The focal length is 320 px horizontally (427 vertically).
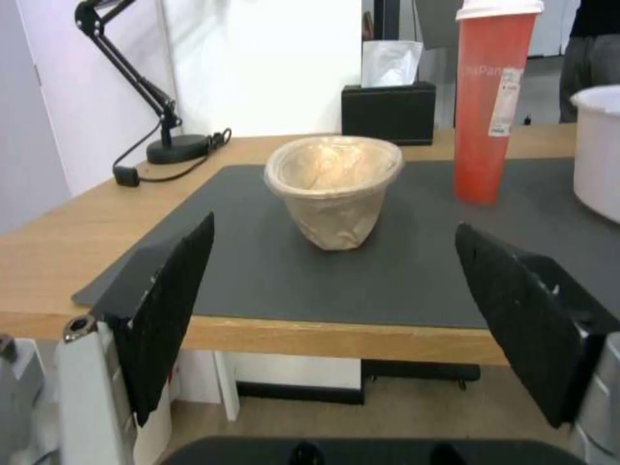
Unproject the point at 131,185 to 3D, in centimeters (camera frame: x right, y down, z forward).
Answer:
(-32.8, -6.8, 57.6)

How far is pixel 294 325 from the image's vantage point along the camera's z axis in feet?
0.860

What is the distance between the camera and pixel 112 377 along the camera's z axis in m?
0.070

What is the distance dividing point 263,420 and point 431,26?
6.122 feet

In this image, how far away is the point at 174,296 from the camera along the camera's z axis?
3.77 inches

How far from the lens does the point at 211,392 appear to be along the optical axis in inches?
46.98

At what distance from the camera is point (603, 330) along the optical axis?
0.234 feet

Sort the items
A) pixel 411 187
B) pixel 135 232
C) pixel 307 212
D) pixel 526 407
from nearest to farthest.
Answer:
1. pixel 307 212
2. pixel 135 232
3. pixel 411 187
4. pixel 526 407

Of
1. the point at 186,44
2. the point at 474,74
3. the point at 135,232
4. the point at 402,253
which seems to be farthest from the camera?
the point at 186,44

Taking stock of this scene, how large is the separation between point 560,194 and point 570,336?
439 millimetres

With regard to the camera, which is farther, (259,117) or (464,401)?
(464,401)

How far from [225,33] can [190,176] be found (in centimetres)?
39.0

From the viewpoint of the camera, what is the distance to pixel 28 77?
2.828ft

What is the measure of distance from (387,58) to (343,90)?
0.116 meters

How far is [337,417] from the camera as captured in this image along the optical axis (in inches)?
43.90

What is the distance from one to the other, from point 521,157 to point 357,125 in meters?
0.311

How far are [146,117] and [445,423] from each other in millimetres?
1196

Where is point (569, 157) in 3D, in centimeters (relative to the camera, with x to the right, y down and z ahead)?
(44.7, -9.9, 53.6)

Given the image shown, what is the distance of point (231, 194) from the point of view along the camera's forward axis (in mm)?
505

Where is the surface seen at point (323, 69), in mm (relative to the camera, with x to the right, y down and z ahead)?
(36, -323, 822)

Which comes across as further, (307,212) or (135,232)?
(135,232)

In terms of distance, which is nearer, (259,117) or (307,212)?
(307,212)

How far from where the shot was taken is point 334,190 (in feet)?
0.875
